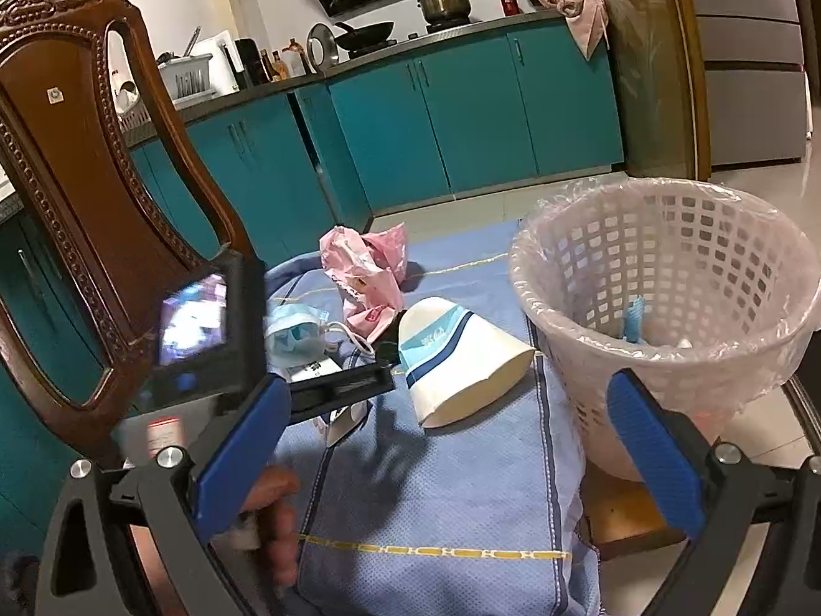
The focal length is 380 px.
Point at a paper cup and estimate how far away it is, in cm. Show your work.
Position in the image: (463, 360)
Edge pixels: (403, 371), (518, 338)
Apparent size = √((518 - 403)² + (371 - 338)²) = 120 px
Actual size ≈ 8.6 cm
Depth = focal length × actual size / apparent size = 380 × 8.6 / 120 = 27.2 cm
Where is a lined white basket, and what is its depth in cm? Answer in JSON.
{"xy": [669, 298], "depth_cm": 43.1}
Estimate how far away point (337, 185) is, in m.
1.559
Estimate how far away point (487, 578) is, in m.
0.149
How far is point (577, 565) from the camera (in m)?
0.165
